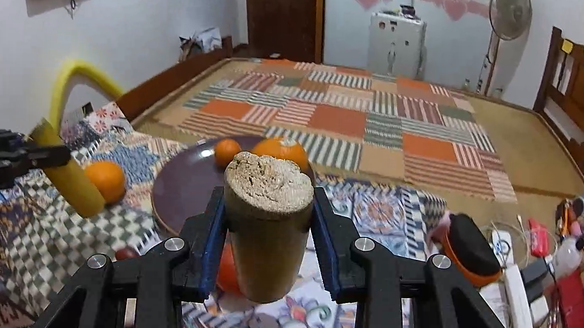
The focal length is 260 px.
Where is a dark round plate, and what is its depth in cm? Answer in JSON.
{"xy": [183, 188], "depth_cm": 31.1}
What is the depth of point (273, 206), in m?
0.09
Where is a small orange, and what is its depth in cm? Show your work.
Position in the image: (227, 147)
Opposite edges: (215, 161), (235, 140)
Apparent span = √((235 - 215)² + (161 - 140)²) = 29 px
Physical span ≈ 3.7 cm
Distance from the camera = focal length · physical span / apparent span = 260 · 3.7 / 29 = 33.2 cm
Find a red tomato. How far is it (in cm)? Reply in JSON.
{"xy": [227, 281], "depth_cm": 17.9}
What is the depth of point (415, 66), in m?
1.47
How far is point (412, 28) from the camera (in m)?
1.36
